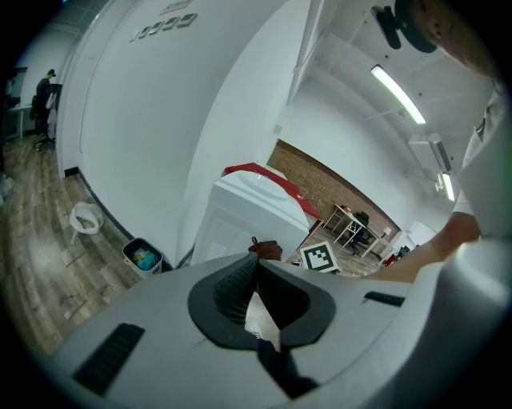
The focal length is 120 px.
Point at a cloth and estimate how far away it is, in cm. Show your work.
Pixel: (268, 250)
Opposite edges: (249, 247), (282, 251)
Size in the image = sqrt((282 - 249)**2 + (251 - 247)**2) = 33 px
Physical size ~ 9.0 cm
Distance from the camera = focal length * physical size / size in the image = 120 * 9.0 / 33 = 32.7 cm
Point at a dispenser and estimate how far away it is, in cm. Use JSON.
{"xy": [240, 212], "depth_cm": 29.3}
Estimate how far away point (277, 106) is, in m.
1.308
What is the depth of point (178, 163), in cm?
40.5
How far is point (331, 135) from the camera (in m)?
2.249
